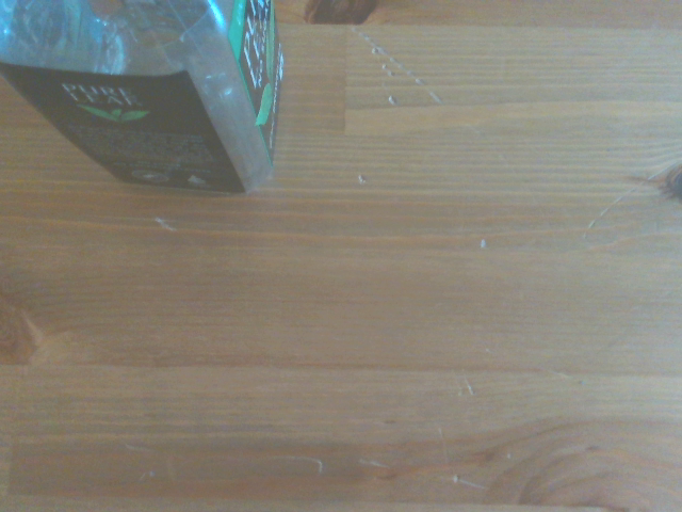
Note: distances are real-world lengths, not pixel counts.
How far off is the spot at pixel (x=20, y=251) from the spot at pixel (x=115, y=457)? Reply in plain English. A straight line from the spot at pixel (x=115, y=457) to the spot at pixel (x=20, y=251) would be 86 millimeters long.
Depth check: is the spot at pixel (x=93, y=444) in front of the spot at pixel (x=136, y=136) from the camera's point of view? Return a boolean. false
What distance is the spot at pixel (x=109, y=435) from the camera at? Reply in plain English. The spot at pixel (x=109, y=435) has a depth from the camera of 237 millimeters.
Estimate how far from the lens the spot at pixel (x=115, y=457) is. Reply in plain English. From the look of it, the spot at pixel (x=115, y=457) is 236 millimeters from the camera.
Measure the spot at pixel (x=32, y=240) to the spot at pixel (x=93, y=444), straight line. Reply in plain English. The actual distance between the spot at pixel (x=32, y=240) and the spot at pixel (x=93, y=444) is close to 81 millimeters.
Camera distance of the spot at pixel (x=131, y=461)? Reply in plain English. The camera's distance to the spot at pixel (x=131, y=461) comes out to 236 millimeters.
